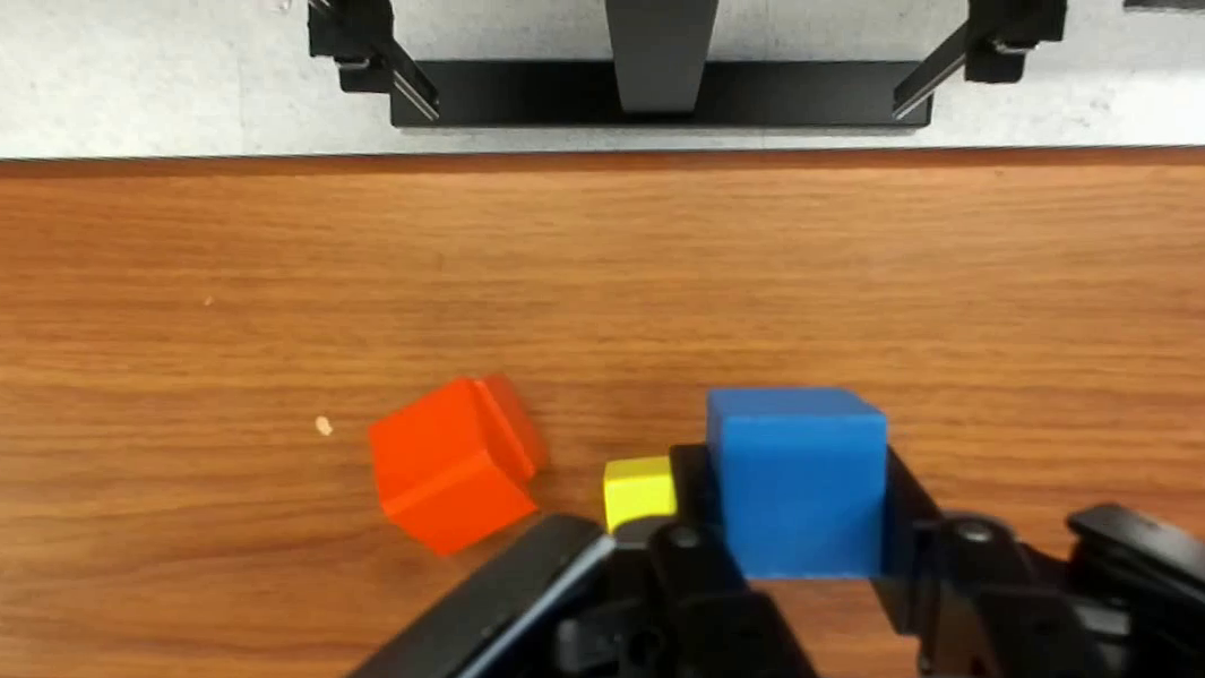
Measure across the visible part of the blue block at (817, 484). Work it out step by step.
True span ≈ 3.1 cm
Opposite edges: (717, 484), (887, 484)
Span in the image = 887 - 717 = 170 px
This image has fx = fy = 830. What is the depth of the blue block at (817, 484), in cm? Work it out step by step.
Distance from the camera = focal length × true span / span in the image = 830 × 3.1 / 170 = 15.1 cm
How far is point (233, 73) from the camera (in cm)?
87.7
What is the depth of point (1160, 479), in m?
0.241
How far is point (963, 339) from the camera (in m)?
0.237
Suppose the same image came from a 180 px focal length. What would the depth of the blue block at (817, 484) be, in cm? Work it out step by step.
Distance from the camera = focal length × true span / span in the image = 180 × 3.1 / 170 = 3.3 cm
